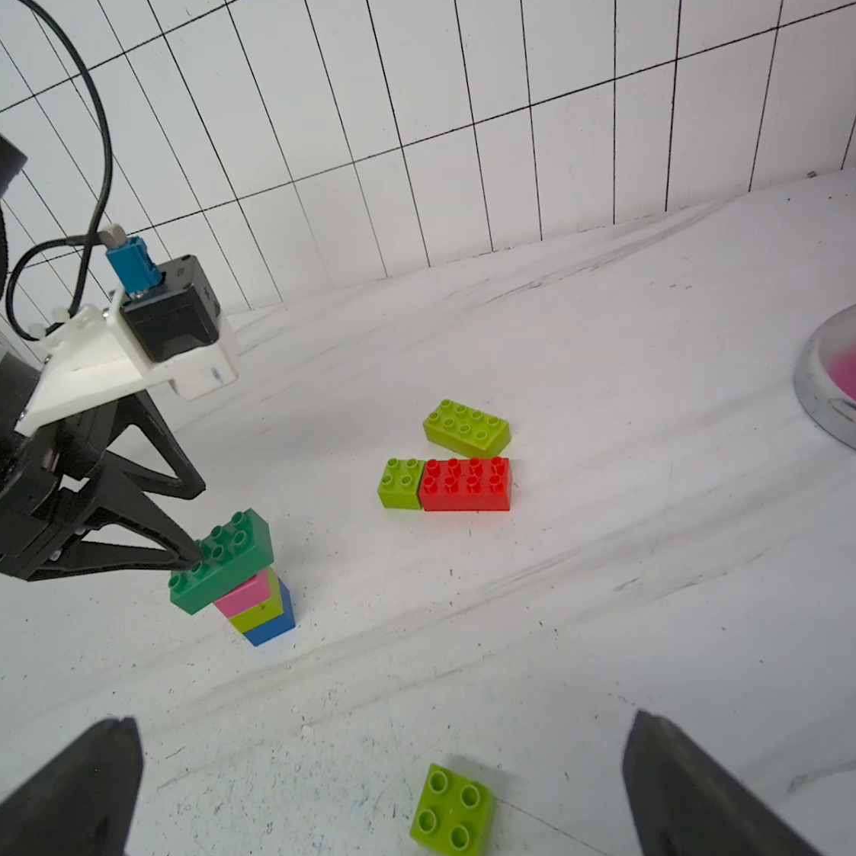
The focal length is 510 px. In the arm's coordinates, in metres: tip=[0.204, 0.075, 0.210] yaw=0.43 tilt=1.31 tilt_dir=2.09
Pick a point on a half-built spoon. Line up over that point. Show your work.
Half-built spoon: at (258, 602)
Going straight down, the gripper lands: below the image
Error right in the image ≈ -0.135 m
Error up in the image ≈ 0.150 m
Image right, in the arm's axes = (cos(yaw), sin(yaw)) = (cos(0.43), sin(0.43)) = (0.909, 0.417)
Image up, in the arm's axes = (-sin(yaw), cos(yaw)) = (-0.417, 0.909)
Move = error right * image right + error up * image up = -0.135 * (0.909, 0.417) + 0.150 * (-0.417, 0.909) = (-0.185, 0.080) m
New position = tip + move = (0.204, 0.075) + (-0.185, 0.080) = (0.019, 0.155) m
Length of the move = sqrt((-0.185)^2 + 0.080^2) = 0.202 m
Lined up before moving (within 0.02 m)? 0.202 >= 0.02, so no
